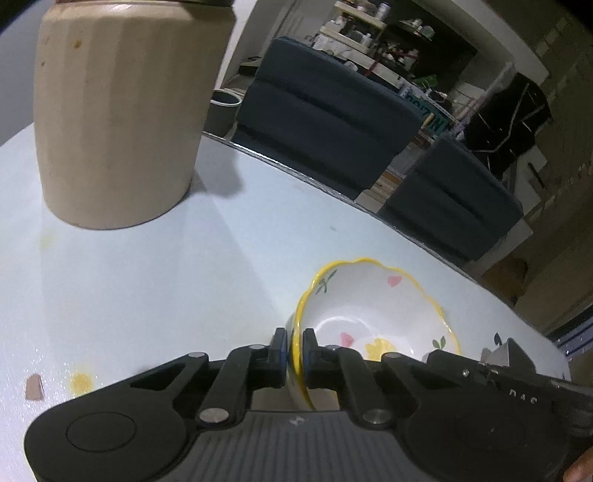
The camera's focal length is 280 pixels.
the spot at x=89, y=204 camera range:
0.158 metres.
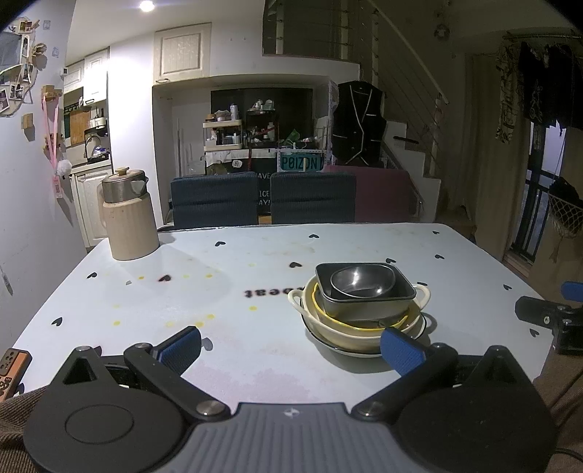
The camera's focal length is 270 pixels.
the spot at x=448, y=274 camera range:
0.602 metres.
